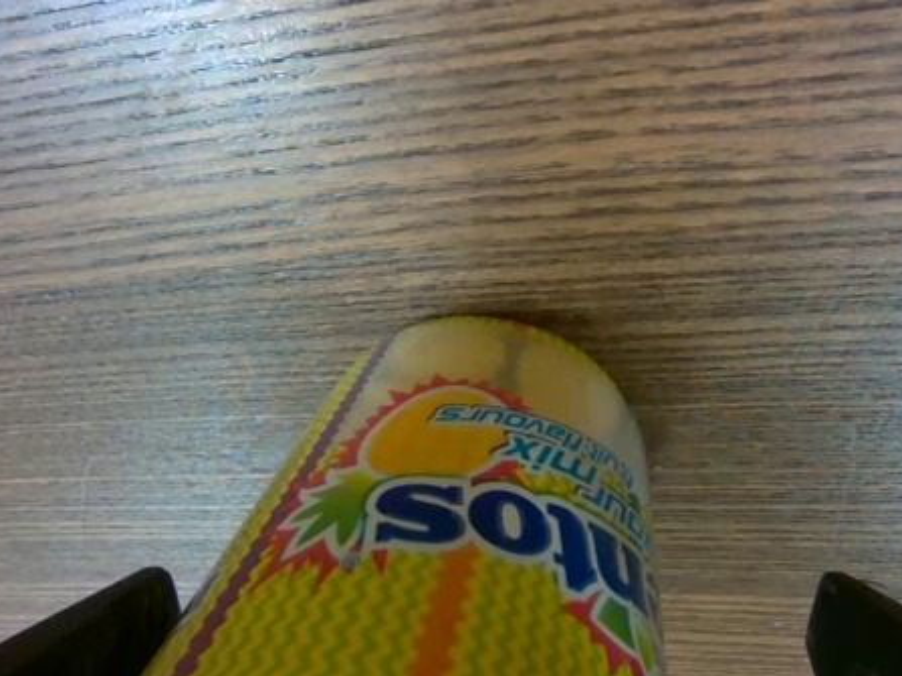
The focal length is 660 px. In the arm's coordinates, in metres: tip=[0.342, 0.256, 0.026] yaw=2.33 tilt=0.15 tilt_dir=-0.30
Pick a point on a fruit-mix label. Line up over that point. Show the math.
Fruit-mix label: pixel (459, 527)
Spot straight below the gripper: (518, 453)
Gap right in the image ≈ -0.001 m
Gap up in the image ≈ 0.028 m, after correcting for the viewing angle (in raw pixels, the point is below the landing spot)
Image right, in the arm's axes = (cos(yaw), sin(yaw)) = (cos(2.33), sin(2.33)) = (-0.688, 0.725)
Image up, in the arm's axes = (-sin(yaw), cos(yaw)) = (-0.725, -0.688)
Move = gap right × image right + gap up × image up = -0.001 × (-0.688, 0.725) + 0.028 × (-0.725, -0.688) = (-0.020, -0.020) m
Goal = tip + move = (0.342, 0.256) + (-0.020, -0.020) = (0.322, 0.236) m
Length of the move = √((-0.020)² + (-0.020)²) = 0.028 m
Lined up before moving (within 0.02 m)? 0.028 ≥ 0.02, so no
